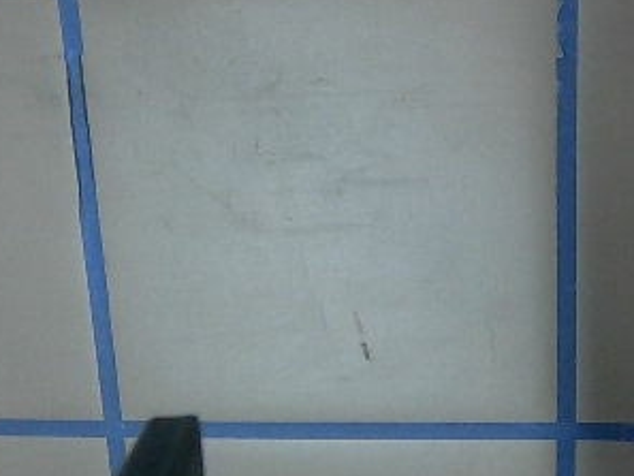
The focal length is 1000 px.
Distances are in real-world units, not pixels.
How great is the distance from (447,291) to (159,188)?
5.98 inches

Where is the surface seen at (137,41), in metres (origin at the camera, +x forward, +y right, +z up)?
(0.488, -0.086, 0.095)

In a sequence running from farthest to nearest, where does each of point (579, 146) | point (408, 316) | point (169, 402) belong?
point (169, 402) > point (408, 316) > point (579, 146)

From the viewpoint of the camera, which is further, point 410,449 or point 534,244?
point 410,449

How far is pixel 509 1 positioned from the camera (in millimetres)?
450

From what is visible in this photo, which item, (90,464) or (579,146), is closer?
(579,146)

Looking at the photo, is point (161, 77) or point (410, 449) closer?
point (161, 77)

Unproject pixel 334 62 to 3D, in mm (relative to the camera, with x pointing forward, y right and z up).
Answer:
(473, 8, 83)

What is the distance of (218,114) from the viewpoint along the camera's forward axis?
19.34 inches

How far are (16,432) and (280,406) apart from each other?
5.76 inches

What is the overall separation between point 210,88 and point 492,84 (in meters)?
0.136

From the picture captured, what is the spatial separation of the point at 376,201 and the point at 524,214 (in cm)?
7.2

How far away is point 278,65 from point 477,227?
0.124 metres

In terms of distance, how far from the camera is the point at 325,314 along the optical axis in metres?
0.511

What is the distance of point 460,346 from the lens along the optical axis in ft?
1.648

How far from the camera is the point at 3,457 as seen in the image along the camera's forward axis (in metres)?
0.568

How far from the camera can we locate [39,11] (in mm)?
493

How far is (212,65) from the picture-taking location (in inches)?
19.08

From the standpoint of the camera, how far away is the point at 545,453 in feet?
1.673

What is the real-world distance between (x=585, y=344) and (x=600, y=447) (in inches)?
2.22

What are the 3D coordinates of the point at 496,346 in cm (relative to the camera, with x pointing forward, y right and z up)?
(49.9, 9.0, -5.5)

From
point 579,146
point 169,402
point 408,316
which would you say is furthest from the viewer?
point 169,402

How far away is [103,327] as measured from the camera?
53.5 centimetres
